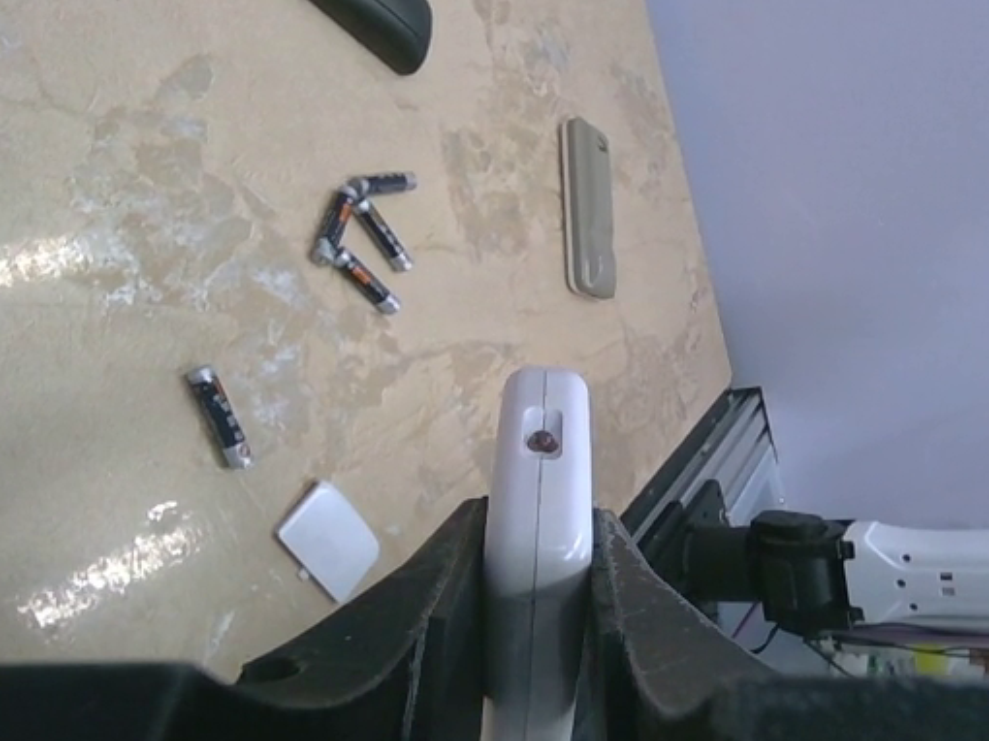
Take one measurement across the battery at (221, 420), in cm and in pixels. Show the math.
Actual span: about 4.3 cm
Edge pixels: (197, 369), (243, 467)
Apparent span = sqrt((243 - 197)^2 + (467 - 369)^2) = 108 px
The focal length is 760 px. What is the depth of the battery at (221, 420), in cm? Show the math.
Distance = focal length * actual span / apparent span = 760 * 4.3 / 108 = 30.3 cm
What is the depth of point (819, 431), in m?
0.86
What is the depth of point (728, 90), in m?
0.77
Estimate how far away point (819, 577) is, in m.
0.55
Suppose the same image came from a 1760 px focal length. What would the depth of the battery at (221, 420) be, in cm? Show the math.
Distance = focal length * actual span / apparent span = 1760 * 4.3 / 108 = 70.1 cm
